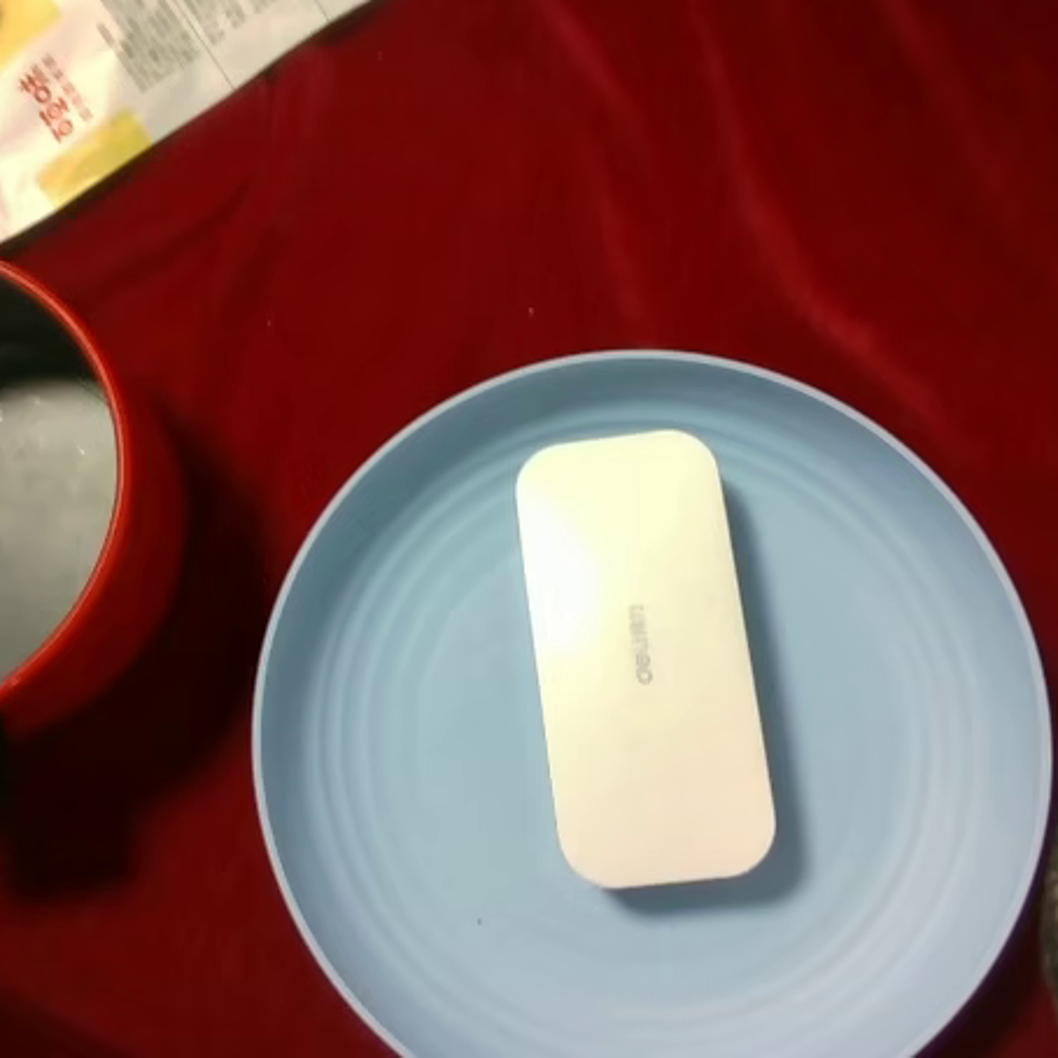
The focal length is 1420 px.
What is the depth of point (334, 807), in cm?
42.9
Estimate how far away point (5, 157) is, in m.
0.497
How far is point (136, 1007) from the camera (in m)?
0.431
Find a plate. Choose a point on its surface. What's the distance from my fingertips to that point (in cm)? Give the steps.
Where the fingertips would meet: pixel (483, 853), depth ≈ 12.0 cm
Plate: pixel (436, 900), depth ≈ 42.3 cm
Forward = object depth − fingertip depth = 42.3 − 12.0 = 30.3 cm
Right of the fingertips ≈ -0.8 cm
Down from the fingertips ≈ 8.9 cm
Distance = √(forward² + right² + down²) = √(30.3² + (-0.8)² + 8.9²) = 31.6 cm
